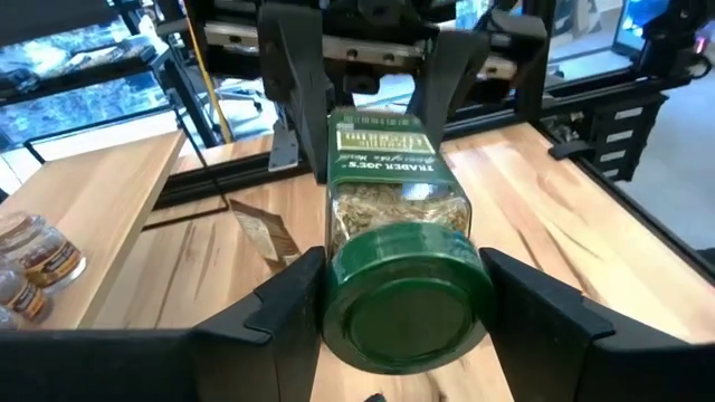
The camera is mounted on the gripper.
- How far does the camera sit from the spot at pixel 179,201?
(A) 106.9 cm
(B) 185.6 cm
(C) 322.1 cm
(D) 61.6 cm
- D
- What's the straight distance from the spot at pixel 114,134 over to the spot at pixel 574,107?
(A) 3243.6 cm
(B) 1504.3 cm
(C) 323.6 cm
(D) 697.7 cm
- C
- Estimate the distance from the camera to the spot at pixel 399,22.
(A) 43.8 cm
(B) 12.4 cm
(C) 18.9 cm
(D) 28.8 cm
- C
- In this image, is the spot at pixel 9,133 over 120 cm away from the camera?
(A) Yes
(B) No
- A
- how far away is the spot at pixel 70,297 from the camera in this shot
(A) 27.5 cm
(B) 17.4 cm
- A
